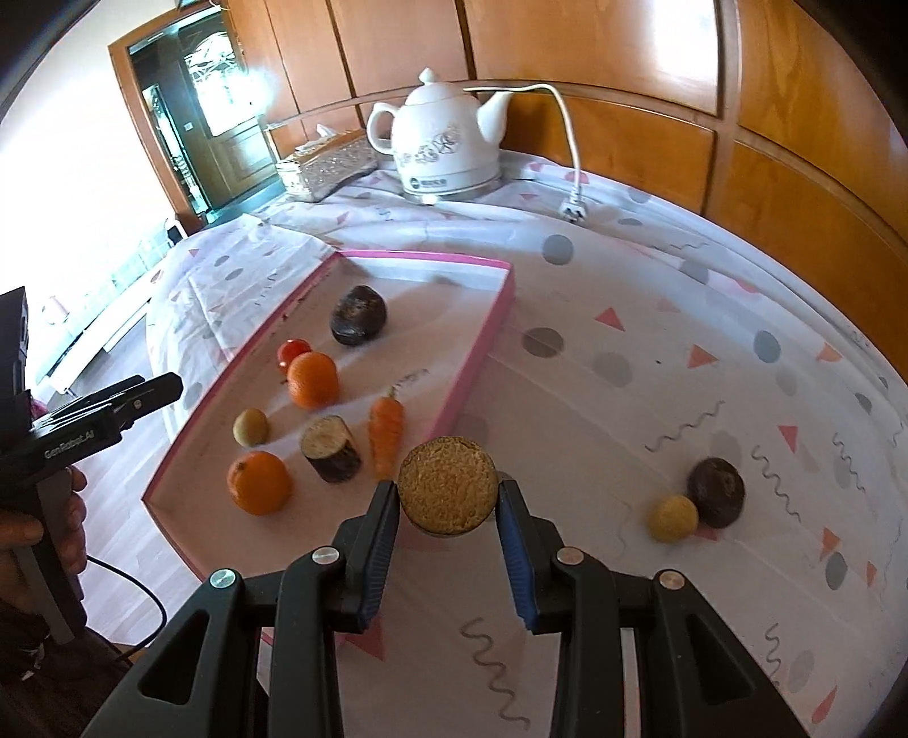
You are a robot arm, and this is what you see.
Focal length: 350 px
**Do you think the carrot at pixel (386, 416) or the pink tray at pixel (449, 303) is closer to the camera?**
the carrot

**Do you think the dark round fruit at pixel (361, 313) or the yellow fruit at pixel (250, 426) is closer to the camera?**
the yellow fruit

**Does the width of the dark round fruit at pixel (361, 313) exceed 11 centimeters?**
no

**How distant is the dark round fruit at pixel (361, 313) from the yellow fruit at pixel (250, 426)?**
11.8 centimeters

